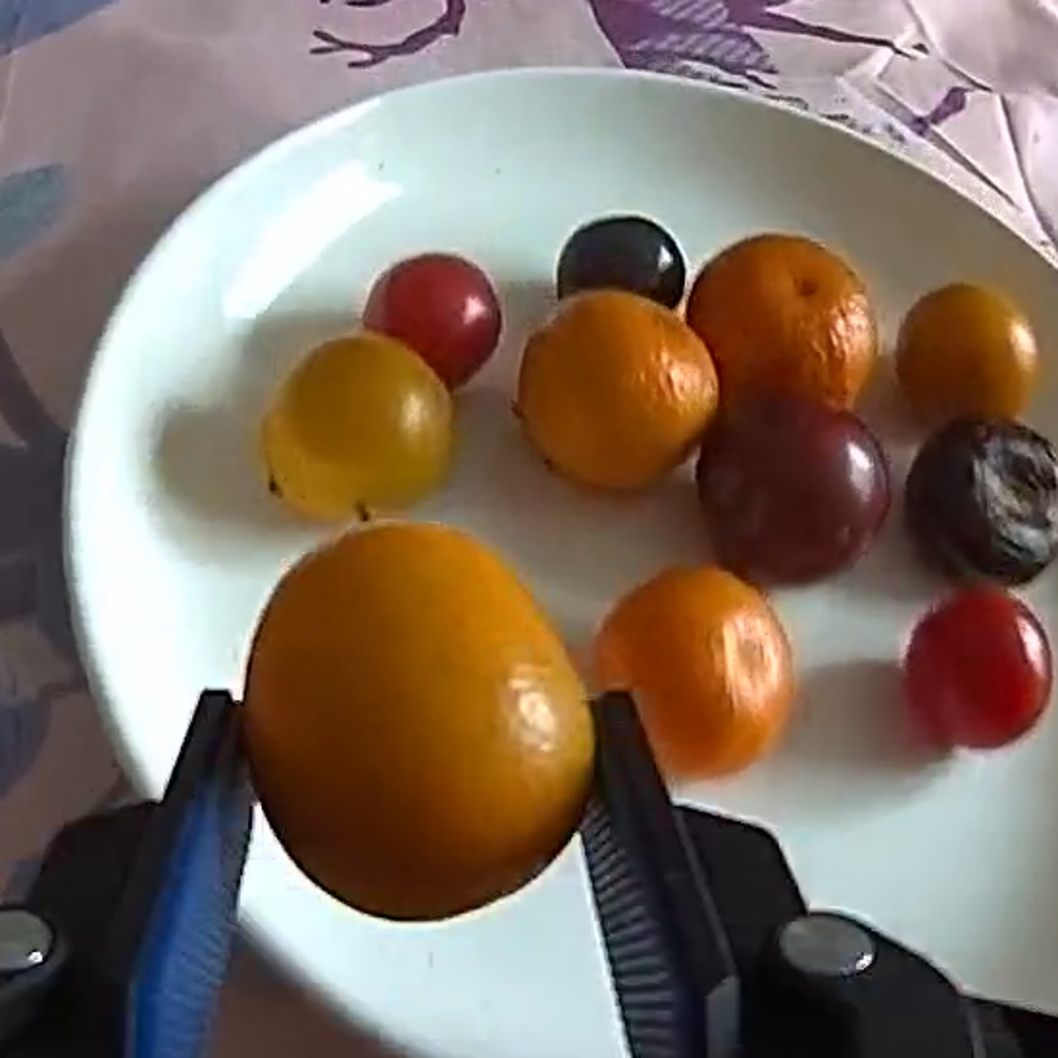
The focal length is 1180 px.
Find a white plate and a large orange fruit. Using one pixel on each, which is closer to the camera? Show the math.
White plate: pixel (991, 860), depth: about 20.5 cm
Large orange fruit: pixel (414, 712), depth: about 10.3 cm
Comparison: 10.3 < 20.5
Answer: large orange fruit
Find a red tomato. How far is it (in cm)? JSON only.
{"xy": [982, 653], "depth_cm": 20.6}
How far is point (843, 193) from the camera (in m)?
0.30
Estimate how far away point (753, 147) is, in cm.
30.2
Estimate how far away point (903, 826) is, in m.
0.21
